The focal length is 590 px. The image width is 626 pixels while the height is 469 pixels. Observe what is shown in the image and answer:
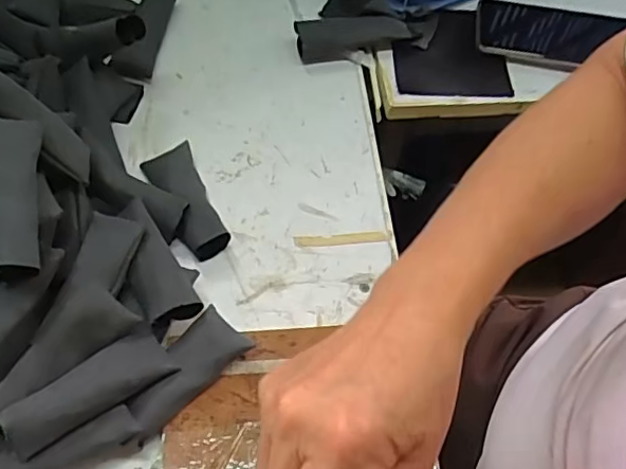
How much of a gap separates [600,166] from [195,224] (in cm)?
27.5

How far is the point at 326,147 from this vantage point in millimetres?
525

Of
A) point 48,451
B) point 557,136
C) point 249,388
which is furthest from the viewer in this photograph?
point 249,388

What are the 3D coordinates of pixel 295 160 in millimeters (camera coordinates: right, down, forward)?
(-15, -63, 517)

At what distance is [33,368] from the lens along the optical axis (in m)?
0.351

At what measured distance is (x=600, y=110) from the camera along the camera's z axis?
313 millimetres

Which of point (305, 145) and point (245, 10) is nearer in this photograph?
point (305, 145)

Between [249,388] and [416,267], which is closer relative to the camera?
[416,267]

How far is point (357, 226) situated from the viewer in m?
0.484

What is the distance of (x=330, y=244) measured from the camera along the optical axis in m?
0.475

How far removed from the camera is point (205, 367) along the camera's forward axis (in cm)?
38.2

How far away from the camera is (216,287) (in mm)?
449

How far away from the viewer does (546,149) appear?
304mm

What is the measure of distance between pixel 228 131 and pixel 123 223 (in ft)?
0.500

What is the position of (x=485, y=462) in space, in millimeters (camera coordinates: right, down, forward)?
(122, 160, 404)

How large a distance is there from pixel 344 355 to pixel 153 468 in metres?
0.215

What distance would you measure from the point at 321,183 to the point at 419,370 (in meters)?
0.302

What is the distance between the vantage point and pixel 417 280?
255mm

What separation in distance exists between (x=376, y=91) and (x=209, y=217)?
0.673 ft

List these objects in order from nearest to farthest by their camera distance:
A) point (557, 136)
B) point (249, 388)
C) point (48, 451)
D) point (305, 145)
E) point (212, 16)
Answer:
point (557, 136), point (48, 451), point (249, 388), point (305, 145), point (212, 16)

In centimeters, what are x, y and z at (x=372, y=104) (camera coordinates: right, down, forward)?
(5.6, -12.1, 56.7)

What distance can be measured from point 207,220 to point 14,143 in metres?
0.140

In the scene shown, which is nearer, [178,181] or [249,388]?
[249,388]
